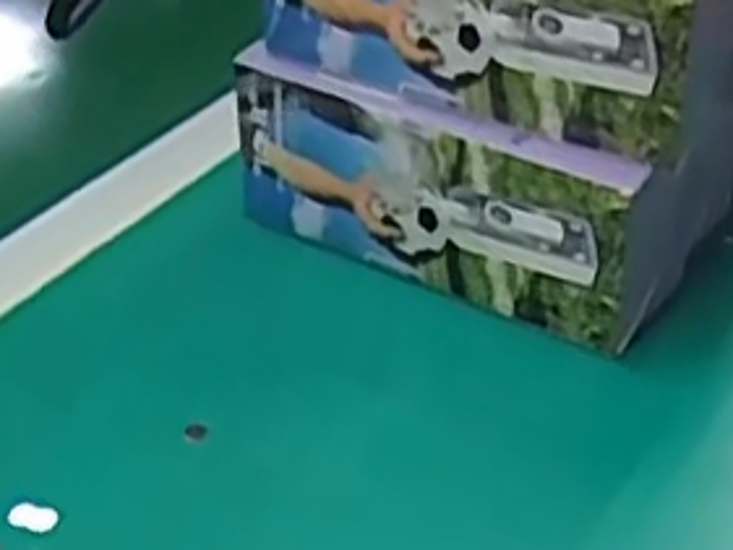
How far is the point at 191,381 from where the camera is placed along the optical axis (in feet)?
1.898

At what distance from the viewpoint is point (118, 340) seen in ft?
1.975

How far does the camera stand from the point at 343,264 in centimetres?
63.9

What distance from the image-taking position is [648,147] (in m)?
0.537

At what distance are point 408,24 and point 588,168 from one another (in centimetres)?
9.4

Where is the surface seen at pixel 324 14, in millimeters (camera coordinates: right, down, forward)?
(-17, -107, 600)

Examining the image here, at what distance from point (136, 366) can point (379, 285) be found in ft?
0.364

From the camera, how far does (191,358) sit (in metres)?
0.592

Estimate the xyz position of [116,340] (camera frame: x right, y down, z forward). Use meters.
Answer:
(-0.101, 0.026, 0.602)

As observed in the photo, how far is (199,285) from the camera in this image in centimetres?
63.8

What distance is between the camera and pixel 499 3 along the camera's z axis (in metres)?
0.546

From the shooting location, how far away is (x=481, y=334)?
1.968ft

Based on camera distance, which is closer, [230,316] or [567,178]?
[567,178]

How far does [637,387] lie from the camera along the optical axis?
0.564 m

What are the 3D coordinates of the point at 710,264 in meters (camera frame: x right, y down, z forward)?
(0.152, -0.004, 0.633)

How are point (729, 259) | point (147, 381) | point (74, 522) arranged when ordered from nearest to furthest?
point (74, 522), point (147, 381), point (729, 259)

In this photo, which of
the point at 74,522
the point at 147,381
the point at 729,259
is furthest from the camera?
the point at 729,259

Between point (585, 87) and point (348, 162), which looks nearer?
point (585, 87)

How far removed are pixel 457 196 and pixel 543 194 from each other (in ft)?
0.134

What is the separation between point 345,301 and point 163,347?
80mm

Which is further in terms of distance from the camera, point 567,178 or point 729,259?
point 729,259

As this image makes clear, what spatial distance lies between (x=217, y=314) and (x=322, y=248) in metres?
0.059

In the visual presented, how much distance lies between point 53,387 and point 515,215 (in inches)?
7.50
